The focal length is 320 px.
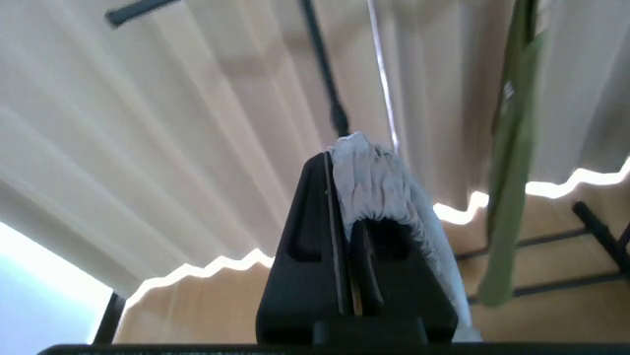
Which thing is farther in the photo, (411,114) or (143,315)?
(143,315)

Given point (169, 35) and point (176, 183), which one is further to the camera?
point (176, 183)

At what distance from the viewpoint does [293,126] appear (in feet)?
2.764

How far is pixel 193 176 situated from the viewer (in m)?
0.942

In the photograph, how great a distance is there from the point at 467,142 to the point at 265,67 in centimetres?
61.0

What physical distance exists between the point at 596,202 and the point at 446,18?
0.933 m

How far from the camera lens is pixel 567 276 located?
3.287 ft

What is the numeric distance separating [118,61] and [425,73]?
0.695 m

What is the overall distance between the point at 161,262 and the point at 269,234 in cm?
46.7

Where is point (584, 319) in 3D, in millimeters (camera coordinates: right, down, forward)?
(791, 422, 927)

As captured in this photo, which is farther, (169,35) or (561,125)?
(561,125)

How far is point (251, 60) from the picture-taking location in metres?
0.708

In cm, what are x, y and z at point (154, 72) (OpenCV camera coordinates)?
(-35.3, -22.9, 71.0)

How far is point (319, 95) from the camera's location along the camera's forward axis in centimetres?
78.5

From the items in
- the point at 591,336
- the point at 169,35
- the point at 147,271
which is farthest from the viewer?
the point at 147,271

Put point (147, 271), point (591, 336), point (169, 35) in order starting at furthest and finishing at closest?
point (147, 271) > point (591, 336) > point (169, 35)

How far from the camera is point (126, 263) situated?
1253 millimetres

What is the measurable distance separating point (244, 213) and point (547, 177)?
3.385ft

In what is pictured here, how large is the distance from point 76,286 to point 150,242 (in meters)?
0.445

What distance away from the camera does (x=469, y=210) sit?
3.833 feet

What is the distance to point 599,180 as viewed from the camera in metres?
1.103

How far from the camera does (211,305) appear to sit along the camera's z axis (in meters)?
1.306

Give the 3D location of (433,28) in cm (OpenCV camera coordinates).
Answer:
(26.3, -32.2, 69.8)
